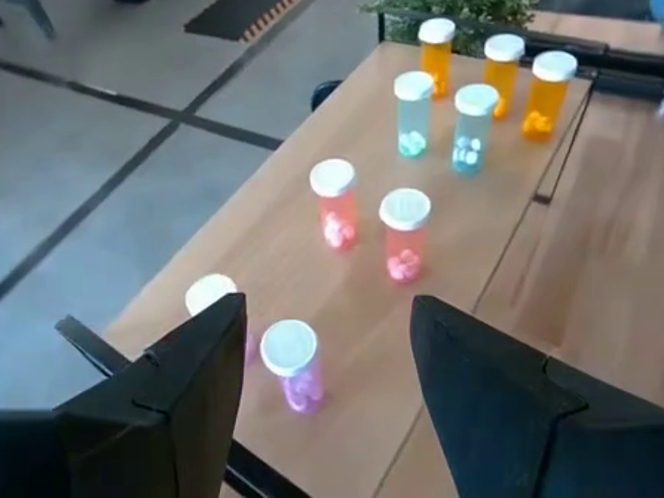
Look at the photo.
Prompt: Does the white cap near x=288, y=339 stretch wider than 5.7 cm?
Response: nope

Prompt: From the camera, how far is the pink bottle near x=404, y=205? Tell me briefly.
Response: Measured from the camera, the pink bottle near x=404, y=205 is 26.8 cm away.

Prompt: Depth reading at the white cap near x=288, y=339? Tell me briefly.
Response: The camera is separated from the white cap near x=288, y=339 by 22.5 cm.

